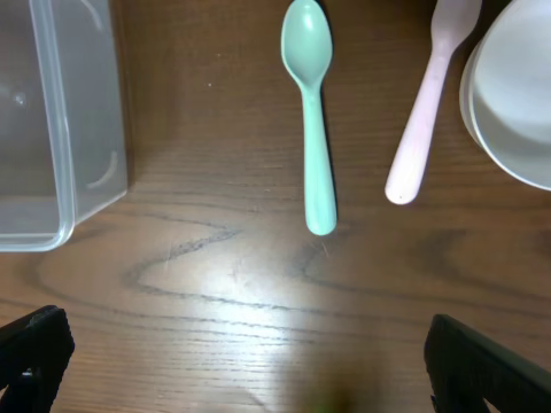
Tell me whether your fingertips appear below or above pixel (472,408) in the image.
Above.
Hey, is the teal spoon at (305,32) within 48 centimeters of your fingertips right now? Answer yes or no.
Yes.
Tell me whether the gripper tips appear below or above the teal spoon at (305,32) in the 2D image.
Below.
